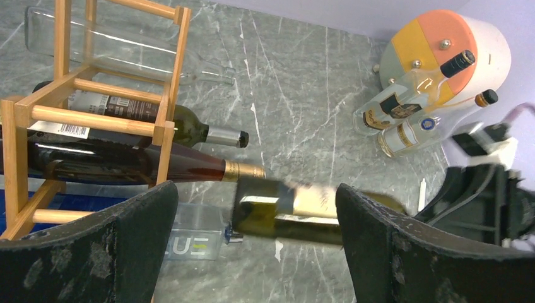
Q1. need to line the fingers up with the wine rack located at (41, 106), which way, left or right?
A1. Left, I think.

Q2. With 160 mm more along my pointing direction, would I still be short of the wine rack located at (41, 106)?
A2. No

